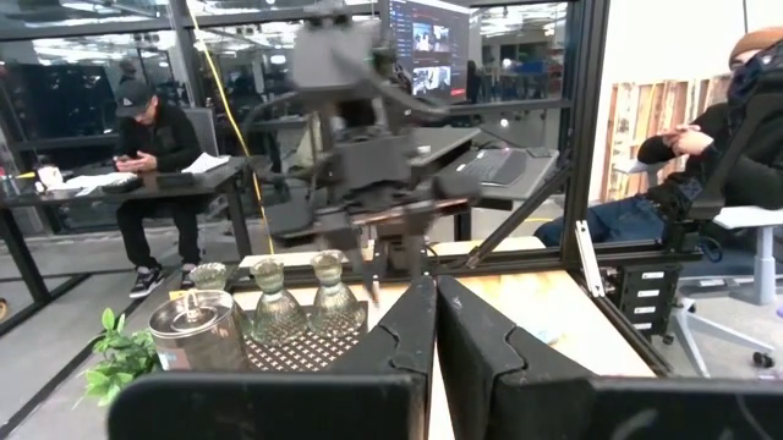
[request] Are my finger tips less than 5.2 inches off from the spot at <195, 330>?
[reply] Nope.
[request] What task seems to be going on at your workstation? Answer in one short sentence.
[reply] It looks like a tabletop manipulation task with two robot arms near some glass vessels and a metal canister.
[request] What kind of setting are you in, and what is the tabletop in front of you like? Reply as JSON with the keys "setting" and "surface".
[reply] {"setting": "indoor lab or workshop", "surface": "light wood-coloured tabletop"}
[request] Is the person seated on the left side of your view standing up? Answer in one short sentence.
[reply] No, that person is sitting down.
